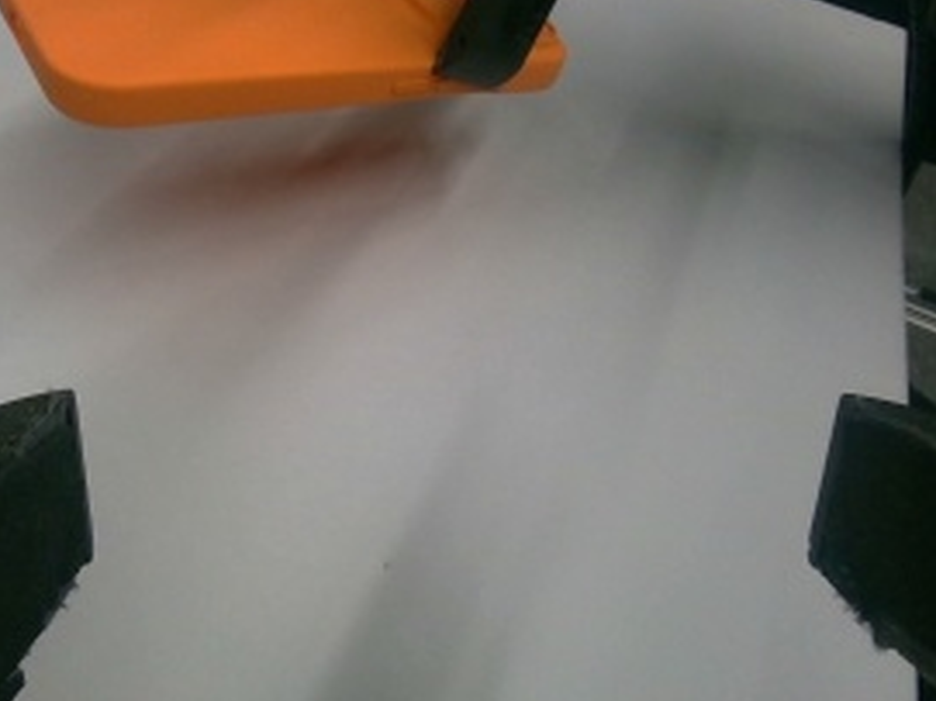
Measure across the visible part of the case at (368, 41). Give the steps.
Actual size ≈ 14.9 cm
Edge pixels: (18, 41), (561, 41)
Size in the image = 561 − 18 = 543 px
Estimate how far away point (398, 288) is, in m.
0.238
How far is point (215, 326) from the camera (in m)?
0.217
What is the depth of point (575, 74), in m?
0.332
